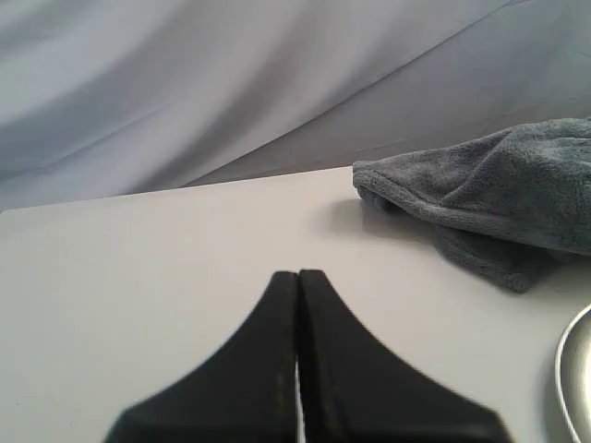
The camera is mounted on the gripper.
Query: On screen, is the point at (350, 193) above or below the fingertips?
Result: above
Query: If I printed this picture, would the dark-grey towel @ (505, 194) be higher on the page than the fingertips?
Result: yes
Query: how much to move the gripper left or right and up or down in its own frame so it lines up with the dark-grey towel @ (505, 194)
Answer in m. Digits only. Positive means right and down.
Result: 0.198, 0.074
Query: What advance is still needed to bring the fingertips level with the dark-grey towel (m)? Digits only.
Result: 0.307
